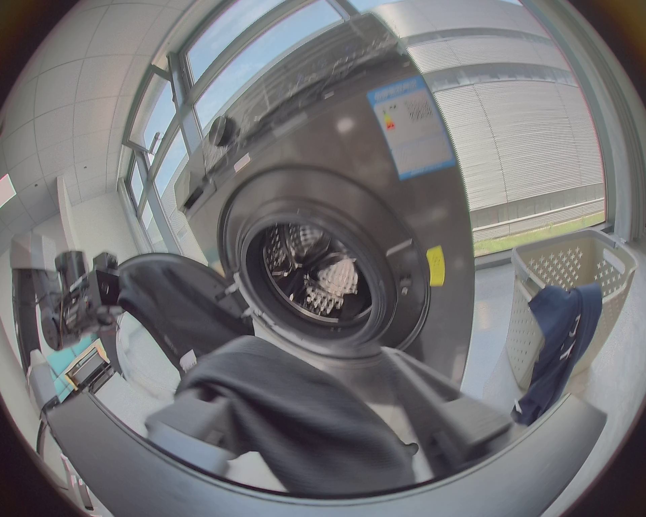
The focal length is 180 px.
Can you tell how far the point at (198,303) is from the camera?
358 mm
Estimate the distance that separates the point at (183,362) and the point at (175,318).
104 mm
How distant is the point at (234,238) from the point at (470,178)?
1067 mm
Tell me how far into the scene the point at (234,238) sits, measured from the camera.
359 mm
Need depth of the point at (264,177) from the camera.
256 mm
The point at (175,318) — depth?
313 mm
